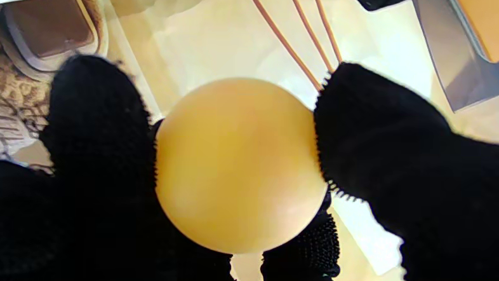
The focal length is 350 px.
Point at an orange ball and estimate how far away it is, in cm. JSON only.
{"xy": [240, 187], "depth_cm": 8.7}
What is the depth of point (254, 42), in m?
0.572
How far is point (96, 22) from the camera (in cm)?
48.7
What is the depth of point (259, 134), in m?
0.089
